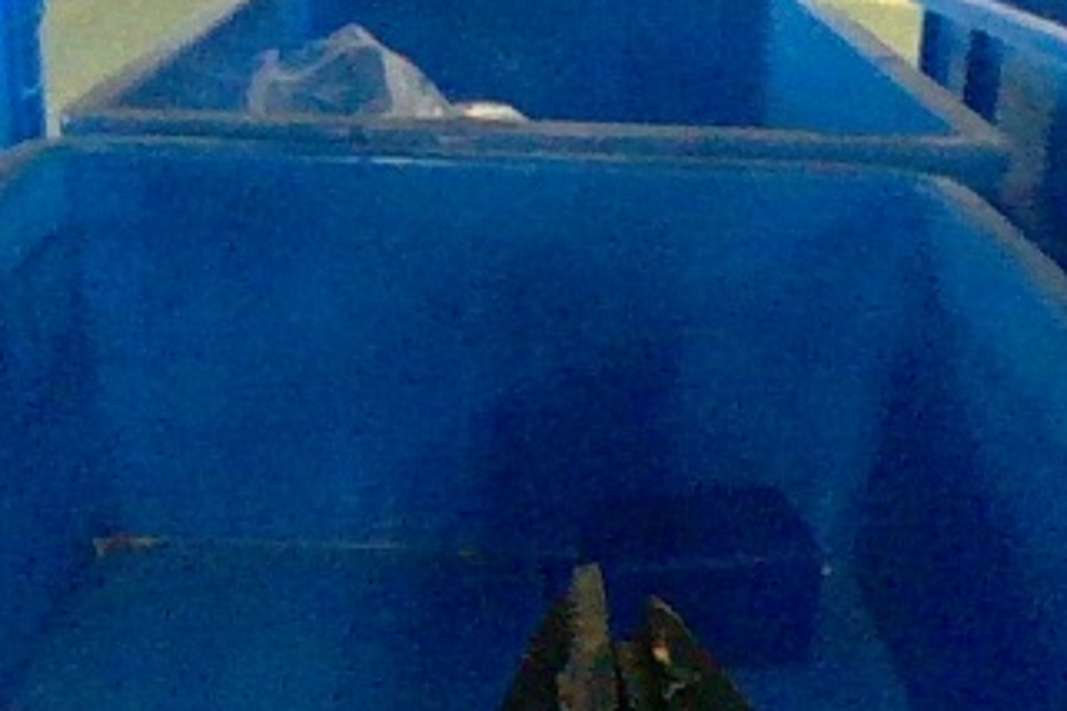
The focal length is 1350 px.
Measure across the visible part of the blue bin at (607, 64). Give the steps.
Actual size ≈ 34.4 cm
Opposite edges: (176, 38), (932, 85)
Size in pixels = √((932 − 176)² + (85 − 38)²) = 757 px
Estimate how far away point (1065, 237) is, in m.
0.659
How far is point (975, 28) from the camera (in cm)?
77.3
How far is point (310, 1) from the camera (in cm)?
90.1
